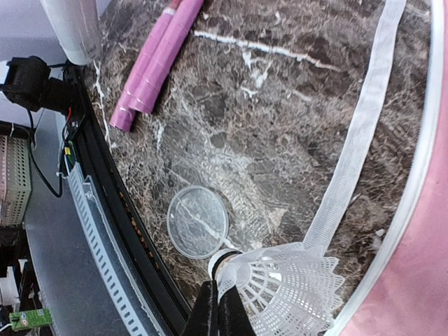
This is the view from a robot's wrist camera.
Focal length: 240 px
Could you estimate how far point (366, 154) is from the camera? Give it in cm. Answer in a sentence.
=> The camera is separated from point (366, 154) by 14.5 cm.
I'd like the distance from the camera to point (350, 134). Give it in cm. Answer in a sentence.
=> Seen from the camera, point (350, 134) lies at a depth of 15.2 cm.
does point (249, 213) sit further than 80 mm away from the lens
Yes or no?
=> Yes.
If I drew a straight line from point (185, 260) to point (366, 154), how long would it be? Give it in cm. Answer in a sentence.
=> The 3D distance between point (185, 260) and point (366, 154) comes to 18.1 cm.
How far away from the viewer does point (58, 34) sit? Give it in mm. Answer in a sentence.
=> Point (58, 34) sits 247 mm from the camera.
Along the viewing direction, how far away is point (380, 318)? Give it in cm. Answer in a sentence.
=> Point (380, 318) has a depth from the camera of 11.3 cm.
